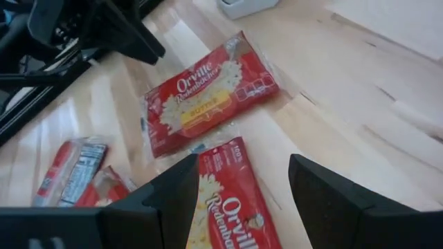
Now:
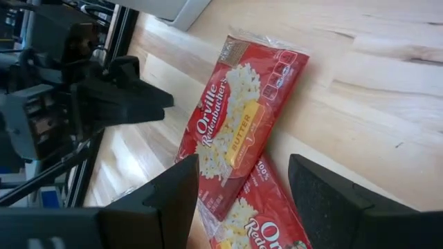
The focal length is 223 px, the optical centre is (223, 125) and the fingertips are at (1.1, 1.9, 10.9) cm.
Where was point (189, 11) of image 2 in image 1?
[249, 4]
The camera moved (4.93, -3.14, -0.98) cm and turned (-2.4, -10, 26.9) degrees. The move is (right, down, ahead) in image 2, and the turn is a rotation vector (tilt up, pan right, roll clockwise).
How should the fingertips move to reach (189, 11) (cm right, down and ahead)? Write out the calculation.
In image 1: (249, 4)
Lens distortion: small
Without the rotation = (249, 4) rotated by (2.4, 10, -26.9) degrees = (226, -18)
Shift in x = 226 − 189 = 37 px
Pixels from centre = 226 − 223 = 3 px
Depth = (focal length × move right − pixels from centre × move ahead) / shift = (223 × 4.93 − 3 × (-0.98)) / 37 = (1099.39 − (-2.94)) / 37 = 1102.33 / 37 = 29.8 cm
Right of the camera = (x − centre x) × depth / focal length = (189 − 223) × 29.8 / 223 = -4.5 cm
Down from the camera = (y − centre y) × depth / focal length = (11 − 125) × 29.8 / 223 = -15.2 cm
From the fingertips = (right, down, depth) − fingertips = (-4.5, -15.2, 29.8) − (1.1, 1.9, 10.9) = (-5.6, -17.1, 18.9) cm
Would closing now pinch that exact spot? no
